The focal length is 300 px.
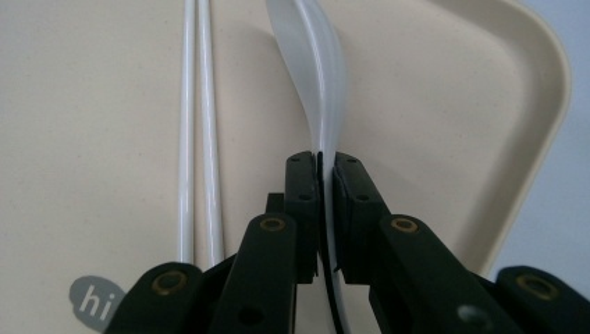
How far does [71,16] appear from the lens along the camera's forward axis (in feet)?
0.42

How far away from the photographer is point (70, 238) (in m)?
0.12

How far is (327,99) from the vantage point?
100mm

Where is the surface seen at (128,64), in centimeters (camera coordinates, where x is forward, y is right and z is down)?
(12.5, -6.9, -4.3)

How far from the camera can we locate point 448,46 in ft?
0.41

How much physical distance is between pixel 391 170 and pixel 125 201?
106 mm

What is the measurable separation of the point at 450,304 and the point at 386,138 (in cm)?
8.1

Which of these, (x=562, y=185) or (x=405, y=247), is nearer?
(x=405, y=247)

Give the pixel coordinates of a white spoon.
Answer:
(313, 63)

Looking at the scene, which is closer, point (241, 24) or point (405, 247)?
point (405, 247)

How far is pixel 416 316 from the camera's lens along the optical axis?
2.12 inches

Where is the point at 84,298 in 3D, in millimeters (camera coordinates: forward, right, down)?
(115, -81, 50)

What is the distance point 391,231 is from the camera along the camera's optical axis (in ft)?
0.23

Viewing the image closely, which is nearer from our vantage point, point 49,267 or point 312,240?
point 312,240

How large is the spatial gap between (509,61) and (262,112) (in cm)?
10.6

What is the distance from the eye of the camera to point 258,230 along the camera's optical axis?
2.80 inches

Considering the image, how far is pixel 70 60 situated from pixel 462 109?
165mm

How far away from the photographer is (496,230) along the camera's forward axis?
113 millimetres
